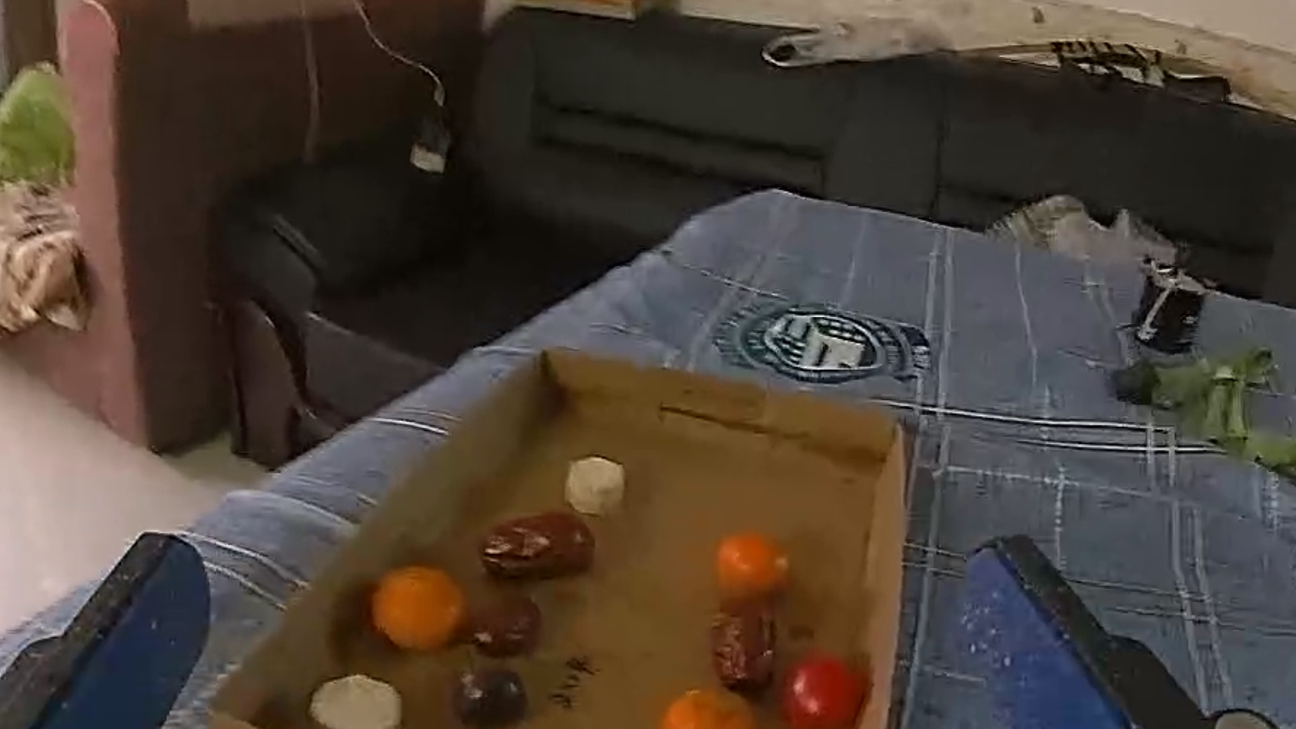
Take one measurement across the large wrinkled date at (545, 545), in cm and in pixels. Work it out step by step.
Real size ≈ 4.8 cm
Edge pixels: (481, 556), (593, 538)
Size in pixels = sqrt((593 - 481)^2 + (556 - 538)^2) = 113 px
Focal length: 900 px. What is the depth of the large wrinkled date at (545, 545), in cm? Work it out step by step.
Depth = focal length * real size / size in pixels = 900 * 4.8 / 113 = 38.2 cm
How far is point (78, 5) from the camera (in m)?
1.316
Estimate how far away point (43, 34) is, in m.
2.949
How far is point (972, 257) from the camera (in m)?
0.781
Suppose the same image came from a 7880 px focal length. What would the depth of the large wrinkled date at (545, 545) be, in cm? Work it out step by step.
Depth = focal length * real size / size in pixels = 7880 * 4.8 / 113 = 334.7 cm
